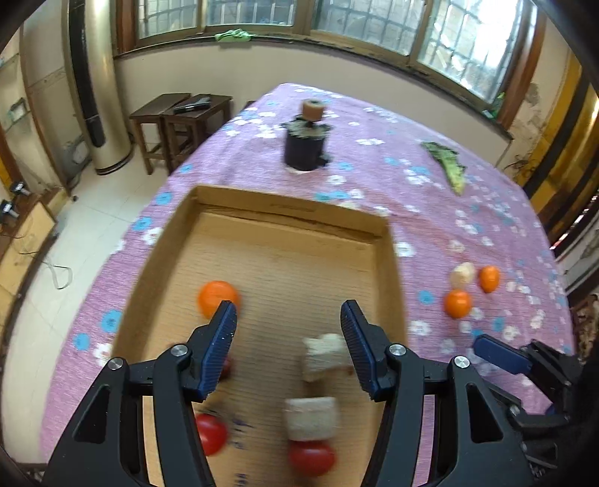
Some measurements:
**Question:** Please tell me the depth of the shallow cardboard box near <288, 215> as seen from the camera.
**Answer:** Depth: 23.2 centimeters.

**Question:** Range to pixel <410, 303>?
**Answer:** It's about 20.9 centimeters away.

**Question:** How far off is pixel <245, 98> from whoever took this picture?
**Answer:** That's 116.5 centimeters.

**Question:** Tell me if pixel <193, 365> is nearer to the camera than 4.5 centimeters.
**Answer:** No

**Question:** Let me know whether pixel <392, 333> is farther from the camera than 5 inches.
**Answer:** Yes

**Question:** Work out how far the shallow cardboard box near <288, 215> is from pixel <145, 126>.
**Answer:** About 152.6 centimeters.

